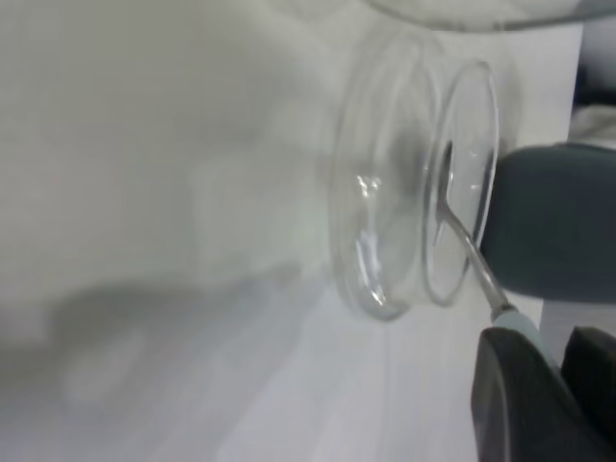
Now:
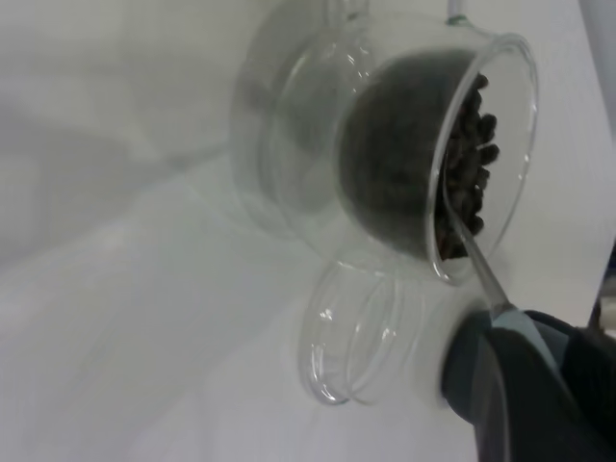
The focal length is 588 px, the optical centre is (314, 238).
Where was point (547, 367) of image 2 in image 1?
on the gripper
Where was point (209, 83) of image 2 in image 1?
out of view
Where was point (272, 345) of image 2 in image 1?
[291, 226]
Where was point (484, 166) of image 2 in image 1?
out of view
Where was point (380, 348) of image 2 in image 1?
[423, 212]
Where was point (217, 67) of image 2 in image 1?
out of view
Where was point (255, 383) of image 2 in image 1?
[277, 300]
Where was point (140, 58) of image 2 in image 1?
out of view
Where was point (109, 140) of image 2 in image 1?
out of view
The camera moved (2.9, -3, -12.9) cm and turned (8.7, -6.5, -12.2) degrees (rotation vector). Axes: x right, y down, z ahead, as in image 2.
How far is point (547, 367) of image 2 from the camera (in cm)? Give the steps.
Same point in image 1: it moves with the camera, so can't triangulate
Depth ~ 10.9 cm
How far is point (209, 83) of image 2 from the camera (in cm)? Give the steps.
Same point in image 1: out of view, so can't triangulate
Depth ~ 20.9 cm
